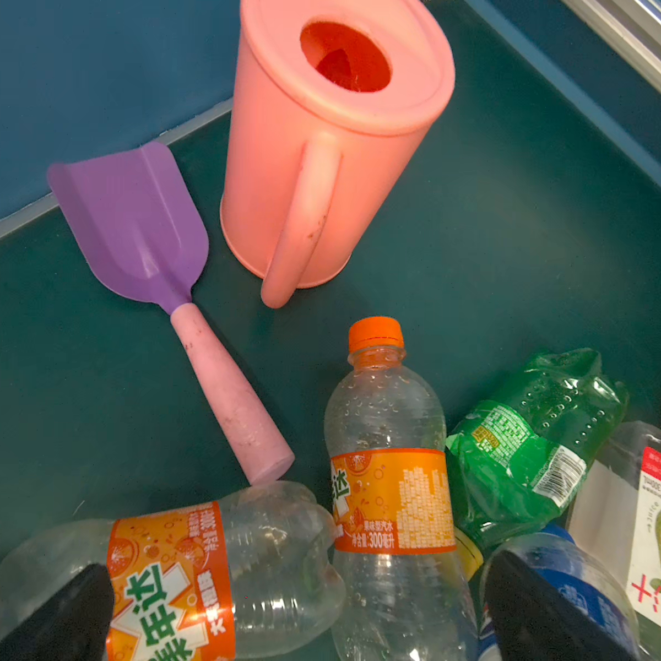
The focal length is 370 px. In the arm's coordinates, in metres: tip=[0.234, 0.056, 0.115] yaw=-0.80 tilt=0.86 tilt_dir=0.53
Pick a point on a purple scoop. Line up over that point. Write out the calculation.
Purple scoop: at (139, 229)
Where the gripper would land: (254, 562)
Offset right in the image ~ -0.067 m
Offset up in the image ~ 0.165 m
Image right, in the arm's axes = (cos(yaw), sin(yaw)) = (cos(-0.80), sin(-0.80)) = (0.697, -0.717)
Image up, in the arm's axes = (-sin(yaw), cos(yaw)) = (0.717, 0.697)
Move = offset right * image right + offset up * image up = -0.067 * (0.697, -0.717) + 0.165 * (0.717, 0.697) = (0.072, 0.163) m
Goal = tip + move = (0.234, 0.056) + (0.072, 0.163) = (0.306, 0.219) m
Distance to move = sqrt(0.072**2 + 0.163**2) = 0.178 m
Lined up before moving (within 0.02 m)? 0.178 >= 0.02, so no
